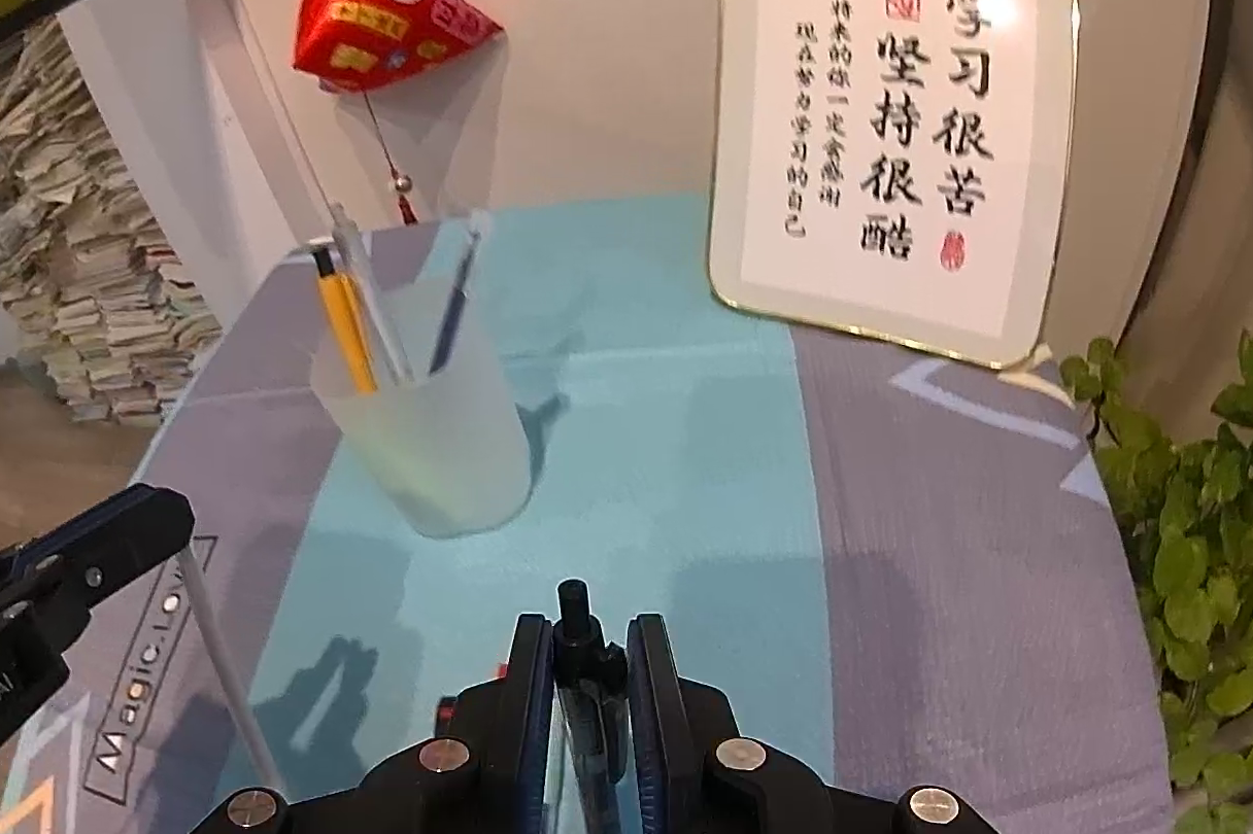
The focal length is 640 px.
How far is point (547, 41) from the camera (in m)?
0.53
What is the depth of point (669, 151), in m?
0.61
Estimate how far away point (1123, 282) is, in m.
0.58
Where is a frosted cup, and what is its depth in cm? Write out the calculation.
Location: (443, 442)
Edge pixels: (360, 459), (502, 372)
Apparent span = sqrt((502 - 360)^2 + (459 - 372)^2) = 167 px
Actual span: about 6.9 cm
Distance = focal length * actual span / apparent span = 640 * 6.9 / 167 = 26.4 cm
